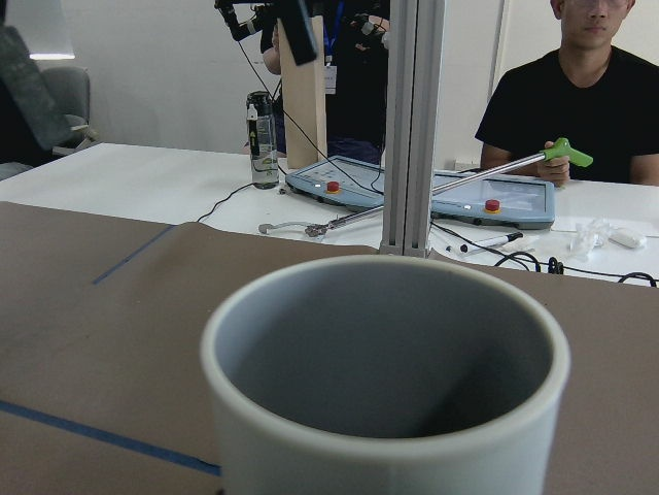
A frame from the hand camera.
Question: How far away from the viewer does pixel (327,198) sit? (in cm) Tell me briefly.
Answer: Close to 111.0 cm.

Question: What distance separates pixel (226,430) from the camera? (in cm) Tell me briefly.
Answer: I'd estimate 11.4 cm.

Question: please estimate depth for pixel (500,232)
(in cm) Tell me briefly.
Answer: It's roughly 97.3 cm from the lens.

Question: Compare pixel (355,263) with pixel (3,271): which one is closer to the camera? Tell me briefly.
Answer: It looks like pixel (355,263) is nearer.

